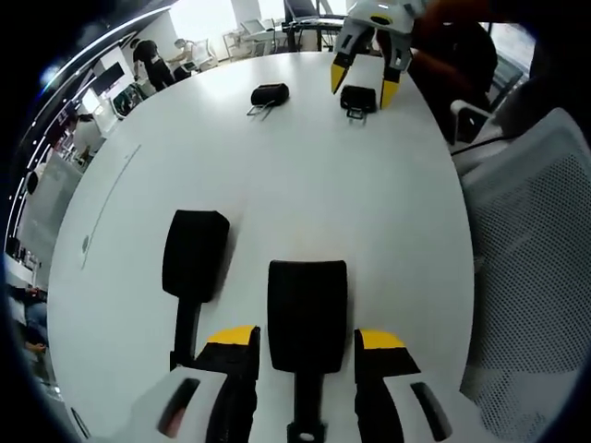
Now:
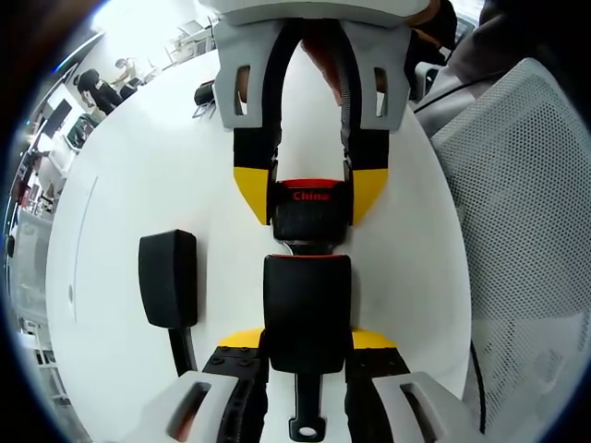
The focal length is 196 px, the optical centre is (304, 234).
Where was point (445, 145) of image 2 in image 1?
[473, 186]
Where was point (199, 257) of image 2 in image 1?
[229, 240]
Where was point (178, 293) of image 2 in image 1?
[201, 269]
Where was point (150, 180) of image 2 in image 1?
[194, 162]
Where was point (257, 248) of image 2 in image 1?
[285, 246]
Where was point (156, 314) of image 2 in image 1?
[172, 283]
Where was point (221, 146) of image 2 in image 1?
[271, 146]
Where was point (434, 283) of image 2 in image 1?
[440, 313]
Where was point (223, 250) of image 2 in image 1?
[252, 241]
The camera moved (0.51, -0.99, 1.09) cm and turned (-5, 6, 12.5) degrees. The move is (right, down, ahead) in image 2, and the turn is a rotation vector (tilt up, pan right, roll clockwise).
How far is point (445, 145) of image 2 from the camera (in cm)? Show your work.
In image 1: (473, 186)
Lens distortion: too large to triangulate
Estimated depth ≈ 15.7 cm
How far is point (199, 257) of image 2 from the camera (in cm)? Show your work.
In image 1: (229, 240)
Lens distortion: too large to triangulate
Estimated depth ≈ 14.4 cm
